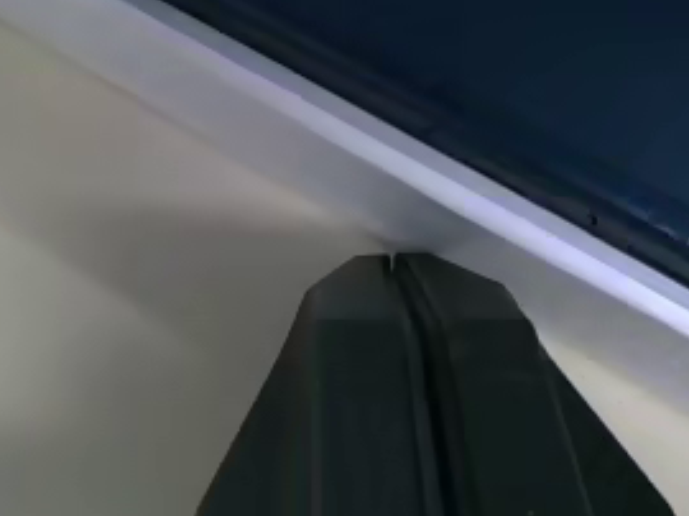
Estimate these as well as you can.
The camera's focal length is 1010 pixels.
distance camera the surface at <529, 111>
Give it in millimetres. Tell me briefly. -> The camera is separated from the surface at <529, 111> by 88mm.
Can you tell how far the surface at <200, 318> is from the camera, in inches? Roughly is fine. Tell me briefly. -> From the viewpoint of this photo, the surface at <200, 318> is 4in away.
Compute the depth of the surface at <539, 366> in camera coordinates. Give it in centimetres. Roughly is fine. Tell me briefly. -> The surface at <539, 366> lies at roughly 7cm from the camera.
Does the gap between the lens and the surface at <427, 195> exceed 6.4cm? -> yep
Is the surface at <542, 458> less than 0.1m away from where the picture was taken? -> yep
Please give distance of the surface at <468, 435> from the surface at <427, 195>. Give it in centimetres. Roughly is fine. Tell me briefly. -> The vector from the surface at <468, 435> to the surface at <427, 195> has a length of 3cm.
